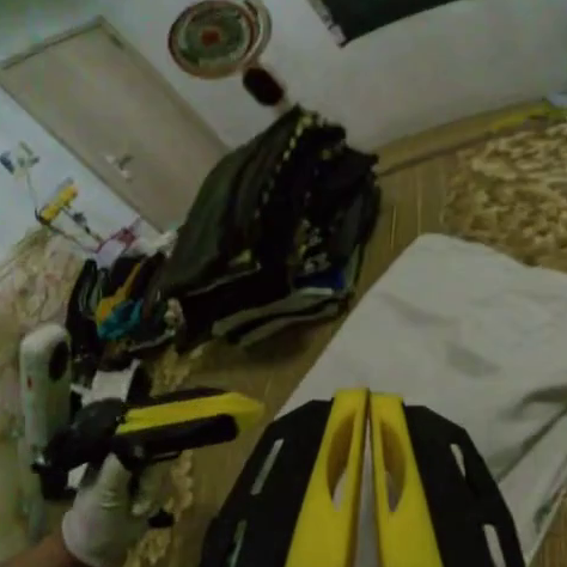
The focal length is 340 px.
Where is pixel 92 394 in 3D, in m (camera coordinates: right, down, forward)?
(-0.736, 0.346, 1.152)

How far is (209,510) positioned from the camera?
536 millimetres

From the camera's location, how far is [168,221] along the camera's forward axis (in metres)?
2.26

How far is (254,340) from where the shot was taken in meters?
0.77

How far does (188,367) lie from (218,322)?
299 millimetres

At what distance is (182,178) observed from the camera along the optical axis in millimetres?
2305

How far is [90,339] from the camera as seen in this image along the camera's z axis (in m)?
1.20

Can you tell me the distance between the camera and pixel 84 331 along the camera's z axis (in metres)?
1.18

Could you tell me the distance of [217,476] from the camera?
582 millimetres

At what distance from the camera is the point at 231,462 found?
58.4 centimetres

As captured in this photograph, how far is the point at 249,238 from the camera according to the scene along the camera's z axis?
0.57 m

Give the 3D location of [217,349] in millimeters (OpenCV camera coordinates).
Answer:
(-182, 169, 910)

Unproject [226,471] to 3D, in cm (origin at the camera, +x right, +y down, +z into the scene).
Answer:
(-12.4, 34.2, 57.3)
